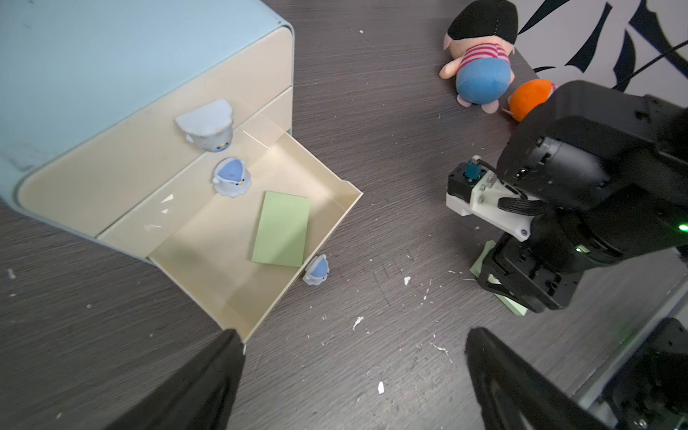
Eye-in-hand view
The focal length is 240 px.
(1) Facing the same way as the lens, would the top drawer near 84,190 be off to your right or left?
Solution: left
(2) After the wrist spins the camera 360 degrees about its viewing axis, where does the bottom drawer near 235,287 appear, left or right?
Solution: left
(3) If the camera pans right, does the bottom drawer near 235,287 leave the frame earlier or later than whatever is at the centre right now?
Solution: earlier
